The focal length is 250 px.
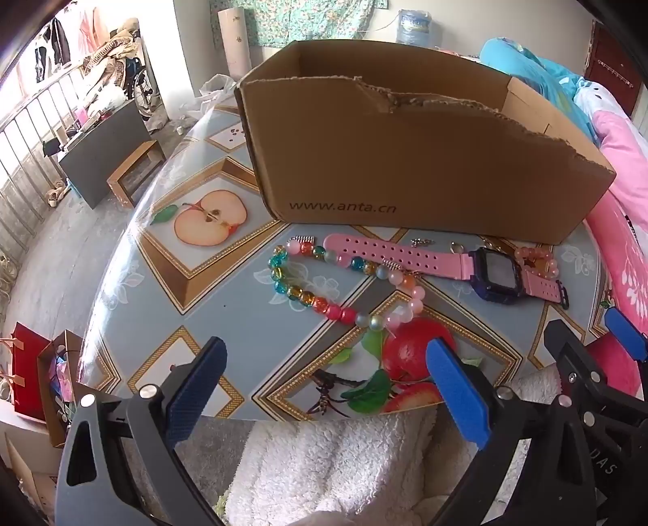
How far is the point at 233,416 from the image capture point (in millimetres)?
124

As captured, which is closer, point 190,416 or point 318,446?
point 190,416

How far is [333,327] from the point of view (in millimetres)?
154

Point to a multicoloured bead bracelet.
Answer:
[324,291]

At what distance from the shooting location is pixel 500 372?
132mm

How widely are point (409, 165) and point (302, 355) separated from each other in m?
0.132

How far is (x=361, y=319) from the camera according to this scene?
0.151 metres

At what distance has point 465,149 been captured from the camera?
117 millimetres

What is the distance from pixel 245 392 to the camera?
0.132 m

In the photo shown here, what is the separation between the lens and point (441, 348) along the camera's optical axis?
9.5cm

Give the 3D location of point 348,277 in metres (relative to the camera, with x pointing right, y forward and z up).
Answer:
(0.017, 0.171, -0.003)

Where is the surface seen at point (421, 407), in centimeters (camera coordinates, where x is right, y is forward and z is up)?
(6.5, 14.1, -9.0)

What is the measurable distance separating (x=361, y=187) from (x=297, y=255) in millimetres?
66

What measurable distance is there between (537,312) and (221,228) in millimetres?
277

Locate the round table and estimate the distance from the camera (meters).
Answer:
[227, 283], 0.168 meters

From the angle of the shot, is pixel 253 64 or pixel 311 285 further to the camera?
pixel 253 64

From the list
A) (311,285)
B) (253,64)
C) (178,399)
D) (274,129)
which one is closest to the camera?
(178,399)

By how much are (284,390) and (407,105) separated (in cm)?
16.9

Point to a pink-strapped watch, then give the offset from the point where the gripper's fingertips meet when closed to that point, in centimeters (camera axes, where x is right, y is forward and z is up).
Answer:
[478,267], offset (11.3, 2.7, 3.9)

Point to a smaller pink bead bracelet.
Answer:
(539,259)

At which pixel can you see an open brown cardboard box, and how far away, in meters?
[405,162], 0.134 meters

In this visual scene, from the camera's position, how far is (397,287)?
0.167 meters
